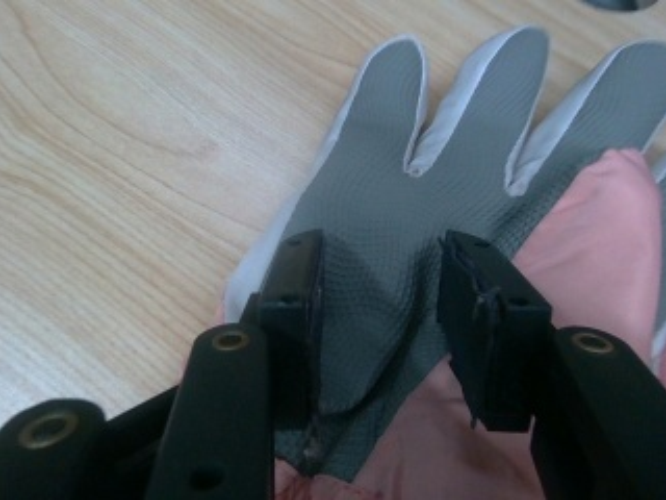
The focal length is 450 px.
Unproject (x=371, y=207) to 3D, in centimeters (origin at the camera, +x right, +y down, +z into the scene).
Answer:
(0.9, -0.9, 10.0)

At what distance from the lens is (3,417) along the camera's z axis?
4.70 inches

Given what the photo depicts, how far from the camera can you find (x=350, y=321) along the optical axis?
0.095 metres

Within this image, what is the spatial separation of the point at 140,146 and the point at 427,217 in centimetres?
9.8

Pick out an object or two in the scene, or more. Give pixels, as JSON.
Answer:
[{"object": "pink glove", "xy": [617, 228]}]

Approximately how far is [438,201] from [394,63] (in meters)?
0.048

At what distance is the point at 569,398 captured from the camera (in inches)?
2.39

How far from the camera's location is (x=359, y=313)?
3.75 inches

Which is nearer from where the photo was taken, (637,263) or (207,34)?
(637,263)

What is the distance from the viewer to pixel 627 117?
0.326 feet

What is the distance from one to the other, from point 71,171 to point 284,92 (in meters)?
0.073

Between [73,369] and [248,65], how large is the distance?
11.1 centimetres

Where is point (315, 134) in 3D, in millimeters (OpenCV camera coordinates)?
(-6, -39, 151)

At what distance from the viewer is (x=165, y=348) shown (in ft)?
0.417

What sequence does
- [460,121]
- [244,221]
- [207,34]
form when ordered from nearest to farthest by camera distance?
[460,121], [244,221], [207,34]

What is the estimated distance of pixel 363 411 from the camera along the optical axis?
0.096 meters

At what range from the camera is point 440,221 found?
102 mm

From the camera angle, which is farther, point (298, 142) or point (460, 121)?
point (298, 142)
